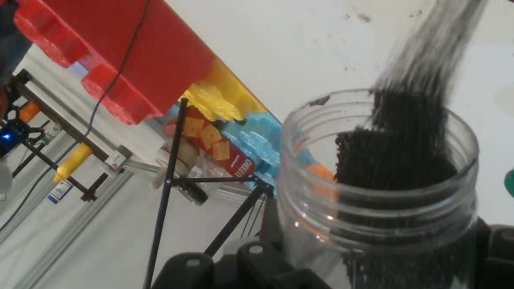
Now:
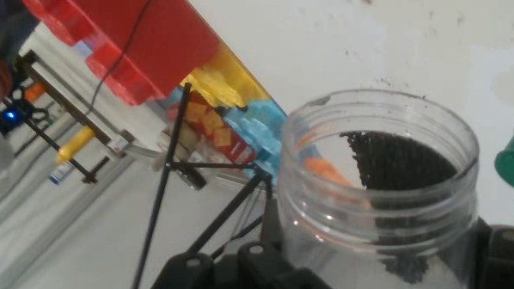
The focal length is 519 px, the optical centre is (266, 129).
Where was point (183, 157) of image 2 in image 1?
[183, 173]
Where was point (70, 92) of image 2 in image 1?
[66, 110]
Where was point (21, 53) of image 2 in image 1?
[14, 73]
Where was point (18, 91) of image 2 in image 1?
[12, 111]
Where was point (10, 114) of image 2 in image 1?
[6, 136]
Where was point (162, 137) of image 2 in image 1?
[160, 153]
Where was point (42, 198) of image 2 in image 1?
[41, 216]
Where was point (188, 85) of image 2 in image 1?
[185, 100]
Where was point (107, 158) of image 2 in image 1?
[105, 175]
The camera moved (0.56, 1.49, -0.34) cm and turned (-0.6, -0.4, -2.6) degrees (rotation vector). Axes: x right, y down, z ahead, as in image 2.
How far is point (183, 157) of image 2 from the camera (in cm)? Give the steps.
In image 1: (183, 173)
Lens distortion: small
Corrected for the turn = (183, 173) rotated by (0.6, 0.4, 2.6) degrees = (185, 164)
Parallax in y = 164 − 157 = 7 px, too small to triangulate
Estimated depth ≈ 112.5 cm
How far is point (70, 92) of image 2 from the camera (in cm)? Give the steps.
In image 1: (66, 110)
Lens distortion: small
Corrected for the turn = (66, 110) rotated by (0.6, 0.4, 2.6) degrees = (71, 96)
Parallax in y = 96 − 92 = 4 px, too small to triangulate
Estimated depth ≈ 203.2 cm
